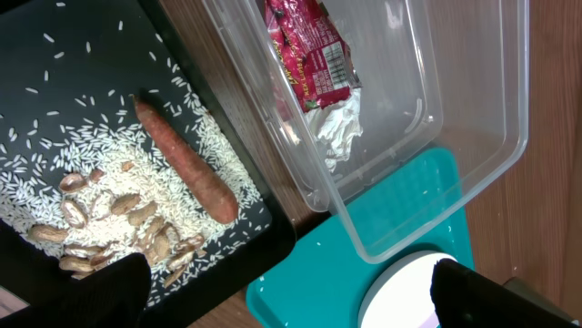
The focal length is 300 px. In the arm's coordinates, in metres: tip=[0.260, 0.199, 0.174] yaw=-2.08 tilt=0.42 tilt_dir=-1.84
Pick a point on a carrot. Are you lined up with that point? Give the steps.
Carrot: pixel (186, 159)
Going straight down, the gripper lands at: (207, 134)
Error right in the image ≈ -0.020 m
Error up in the image ≈ -0.016 m
Image right, in the arm's axes = (cos(yaw), sin(yaw)) = (cos(-2.08), sin(-2.08)) = (-0.487, -0.873)
Image up, in the arm's axes = (-sin(yaw), cos(yaw)) = (0.873, -0.487)
Move = error right · image right + error up · image up = -0.020 · (-0.487, -0.873) + (-0.016) · (0.873, -0.487) = (-0.004, 0.025) m
New position = tip + move = (0.260, 0.199) + (-0.004, 0.025) = (0.256, 0.224) m
Length of the move = √((-0.004)² + 0.025²) = 0.025 m
Lined up (within 0.02 m)? 0.025 ≥ 0.02, so no
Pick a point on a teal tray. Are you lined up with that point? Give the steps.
Teal tray: pixel (318, 266)
Going straight down, the gripper lands at: (207, 134)
Error right in the image ≈ 0.116 m
Error up in the image ≈ -0.175 m
Image right, in the arm's axes = (cos(yaw), sin(yaw)) = (cos(-2.08), sin(-2.08)) = (-0.487, -0.873)
Image up, in the arm's axes = (-sin(yaw), cos(yaw)) = (0.873, -0.487)
Move = error right · image right + error up · image up = 0.116 · (-0.487, -0.873) + (-0.175) · (0.873, -0.487) = (-0.209, -0.016) m
New position = tip + move = (0.260, 0.199) + (-0.209, -0.016) = (0.051, 0.183) m
Length of the move = √((-0.209)² + (-0.016)²) = 0.210 m
Lined up (within 0.02 m)? 0.210 ≥ 0.02, so no
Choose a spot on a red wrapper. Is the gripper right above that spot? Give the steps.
Red wrapper: pixel (309, 46)
Going straight down, the gripper lands at: (207, 134)
Error right in the image ≈ 0.075 m
Error up in the image ≈ 0.071 m
Image right, in the arm's axes = (cos(yaw), sin(yaw)) = (cos(-2.08), sin(-2.08)) = (-0.487, -0.873)
Image up, in the arm's axes = (-sin(yaw), cos(yaw)) = (0.873, -0.487)
Move = error right · image right + error up · image up = 0.075 · (-0.487, -0.873) + 0.071 · (0.873, -0.487) = (0.025, -0.100) m
New position = tip + move = (0.260, 0.199) + (0.025, -0.100) = (0.285, 0.099) m
Length of the move = √(0.025² + (-0.100)²) = 0.103 m
Lined up (within 0.02 m)? 0.103 ≥ 0.02, so no
